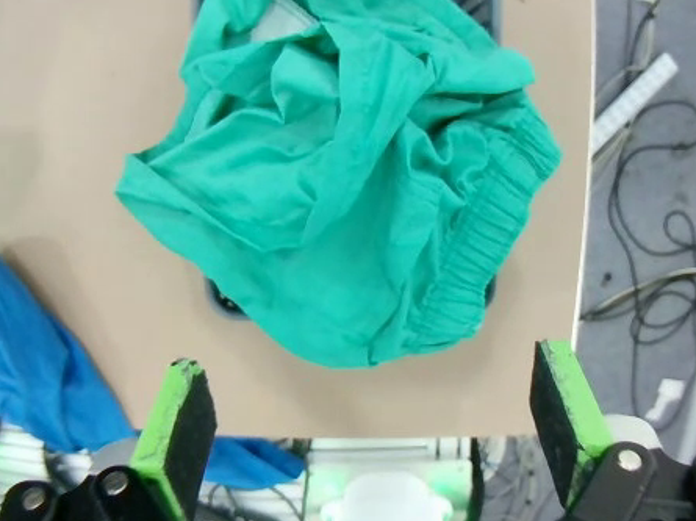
Prompt: What is the distance between the camera and the green garment at pixel (340, 199)?
Response: About 0.280 m.

Prompt: Depth estimate for the surface at (626, 330), please.
Response: The camera is 1.499 m from the surface at (626, 330).

Prompt: From this vantage point, how far off is the surface at (693, 60)?
Response: It's roughly 1.301 m from the lens.

Prompt: Estimate the distance from the camera to the surface at (171, 108).
Response: Roughly 0.517 m.

Prompt: What's the camera depth reading for the surface at (238, 327)?
Response: Approximately 0.573 m.

